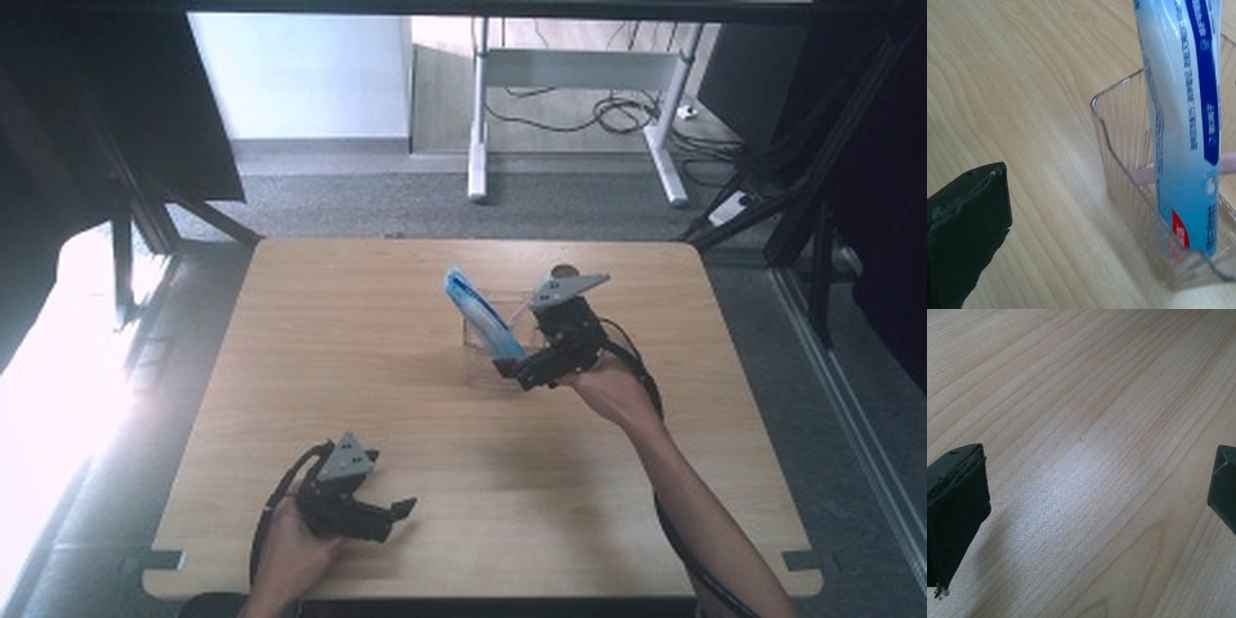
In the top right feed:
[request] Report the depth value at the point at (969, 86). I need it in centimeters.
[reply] About 31.8 centimeters from the camera.
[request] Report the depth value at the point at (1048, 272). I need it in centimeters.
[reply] About 20.9 centimeters from the camera.
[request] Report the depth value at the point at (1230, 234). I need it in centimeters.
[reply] About 20.5 centimeters from the camera.
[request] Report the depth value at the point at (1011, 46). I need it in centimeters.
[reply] About 34.7 centimeters from the camera.
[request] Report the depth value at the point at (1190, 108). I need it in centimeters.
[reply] About 13.4 centimeters from the camera.
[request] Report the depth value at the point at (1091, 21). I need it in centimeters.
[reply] About 36.2 centimeters from the camera.
